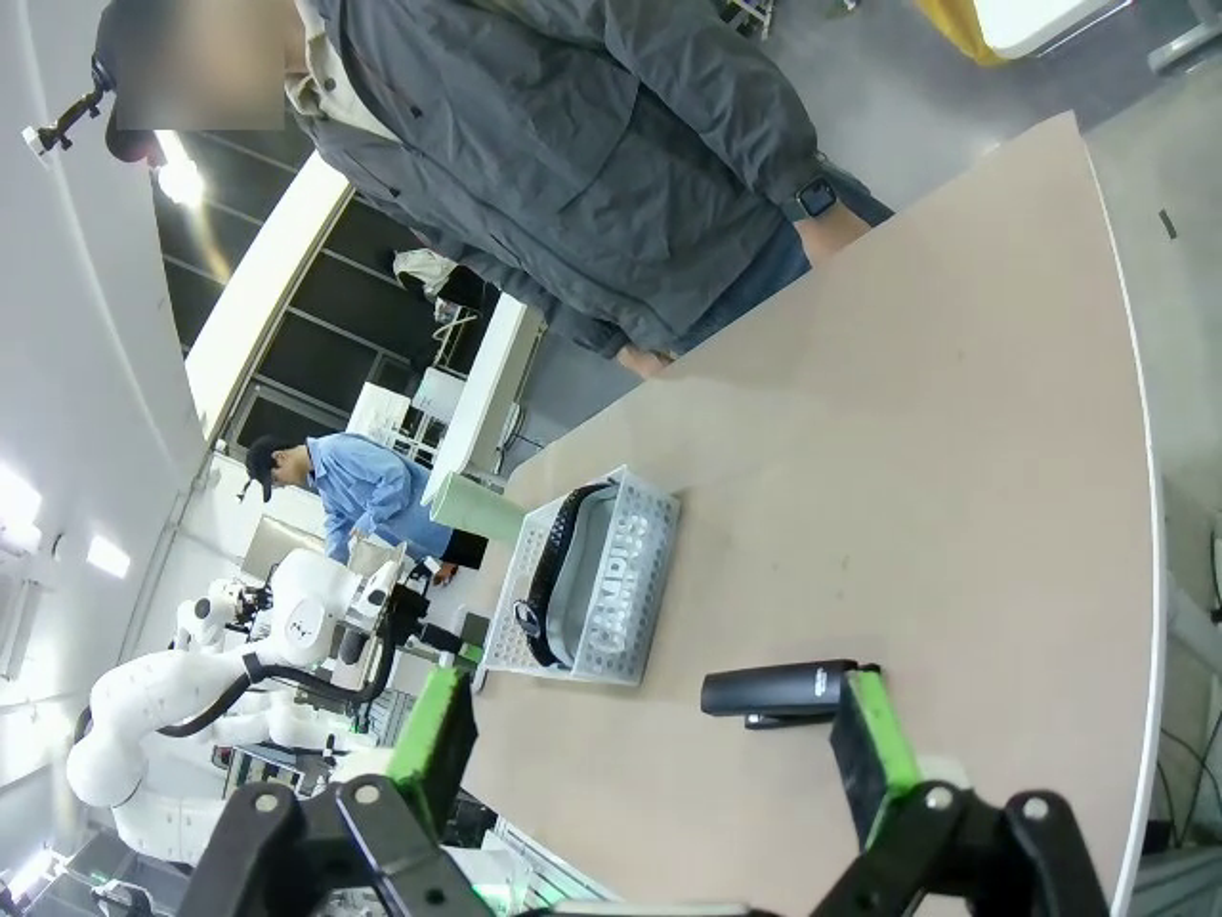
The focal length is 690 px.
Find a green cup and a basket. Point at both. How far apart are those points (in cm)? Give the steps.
Green cup: at (464, 505), depth ~ 106.1 cm
Basket: at (625, 587), depth ~ 64.7 cm
Gap in the image plane ~ 24.8 cm
Depth gap = 106.1 - 64.7 = 41.4 cm
Straight-line distance = sqrt(gap in the image plane**2 + depth gap**2) = sqrt(24.8**2 + 41.4**2) = 48.3 cm
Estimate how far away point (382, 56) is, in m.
0.594
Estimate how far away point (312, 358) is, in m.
5.409
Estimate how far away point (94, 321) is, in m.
2.382
